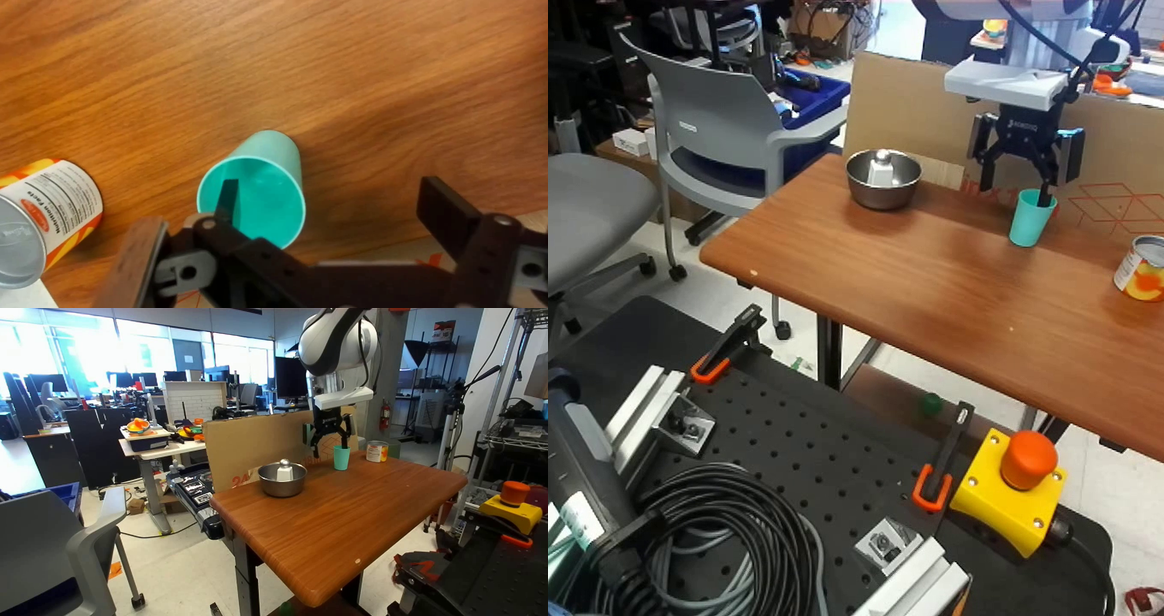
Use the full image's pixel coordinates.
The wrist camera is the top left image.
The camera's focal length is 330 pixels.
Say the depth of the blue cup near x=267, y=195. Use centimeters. 21.1 centimeters
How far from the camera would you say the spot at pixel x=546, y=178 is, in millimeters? 188 millimeters
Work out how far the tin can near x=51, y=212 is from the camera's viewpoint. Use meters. 0.194 meters
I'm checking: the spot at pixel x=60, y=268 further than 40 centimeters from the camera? No
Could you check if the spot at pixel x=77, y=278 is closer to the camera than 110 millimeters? No
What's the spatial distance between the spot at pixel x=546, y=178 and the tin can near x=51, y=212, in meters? 0.286 meters
